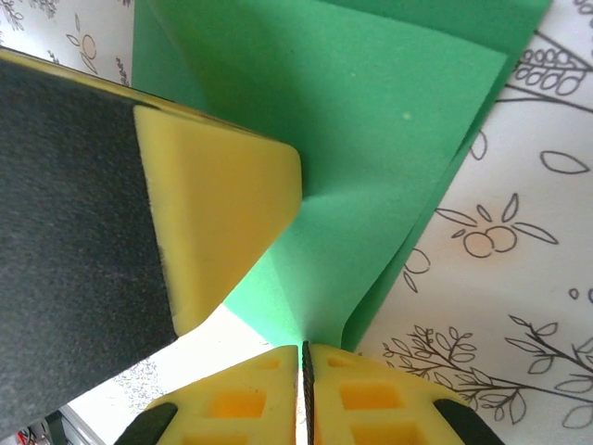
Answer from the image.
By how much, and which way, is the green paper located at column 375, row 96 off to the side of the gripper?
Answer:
13 mm right
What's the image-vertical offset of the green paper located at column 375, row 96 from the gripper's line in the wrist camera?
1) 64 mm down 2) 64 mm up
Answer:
2
